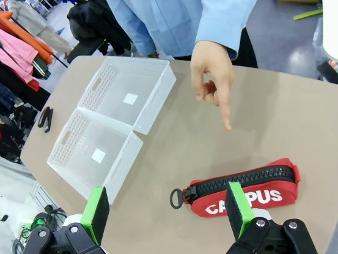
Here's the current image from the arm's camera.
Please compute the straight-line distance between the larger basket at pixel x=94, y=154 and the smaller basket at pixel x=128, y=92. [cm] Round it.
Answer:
about 23 centimetres
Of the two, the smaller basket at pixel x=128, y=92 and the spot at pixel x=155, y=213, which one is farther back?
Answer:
the smaller basket at pixel x=128, y=92
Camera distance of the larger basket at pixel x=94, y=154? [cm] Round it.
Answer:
about 67 centimetres
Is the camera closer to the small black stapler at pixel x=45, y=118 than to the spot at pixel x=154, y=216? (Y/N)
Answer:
N
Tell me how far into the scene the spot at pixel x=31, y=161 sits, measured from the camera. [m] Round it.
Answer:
about 0.84 metres
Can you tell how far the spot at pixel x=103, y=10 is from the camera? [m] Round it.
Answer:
about 1.97 metres
